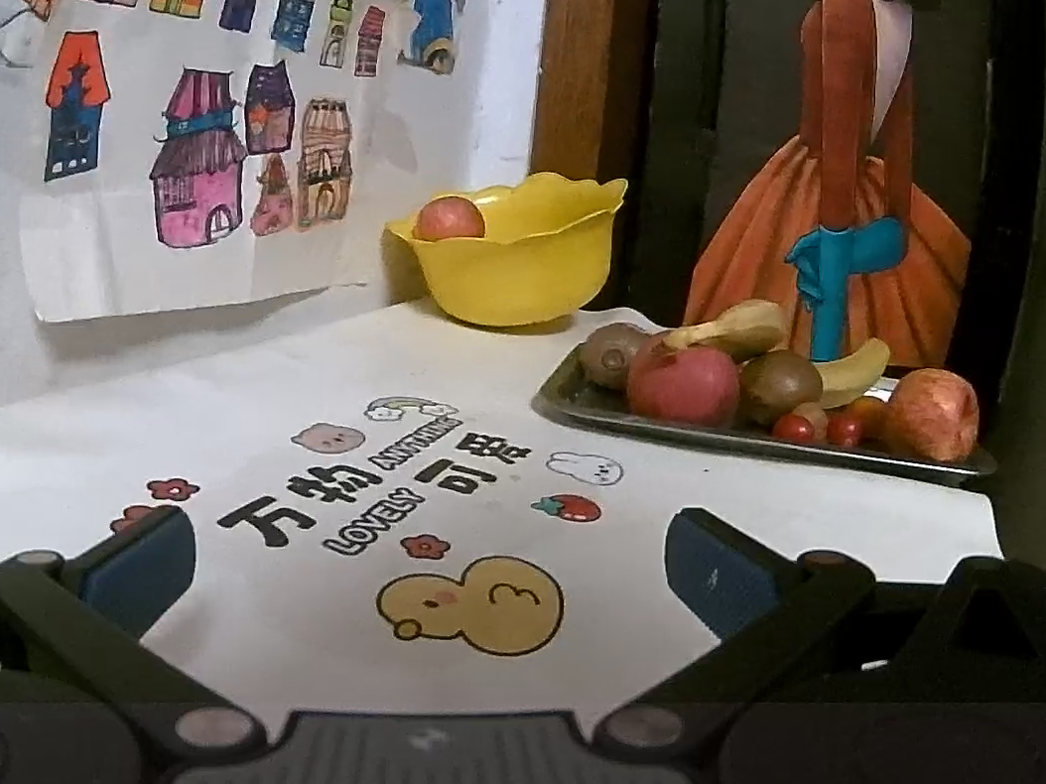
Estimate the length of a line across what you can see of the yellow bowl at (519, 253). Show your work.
Real size ≈ 16.9 cm
Edge pixels: (422, 275), (612, 233)
Apparent size = sqrt((612 - 422)^2 + (275 - 233)^2) = 195 px
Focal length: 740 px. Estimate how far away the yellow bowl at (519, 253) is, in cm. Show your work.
Depth = focal length * real size / apparent size = 740 * 16.9 / 195 = 64.1 cm
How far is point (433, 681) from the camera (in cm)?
20.2
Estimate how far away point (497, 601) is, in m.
0.25
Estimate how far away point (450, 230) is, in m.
0.66
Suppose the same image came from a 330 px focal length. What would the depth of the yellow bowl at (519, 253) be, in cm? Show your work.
Depth = focal length * real size / apparent size = 330 * 16.9 / 195 = 28.6 cm
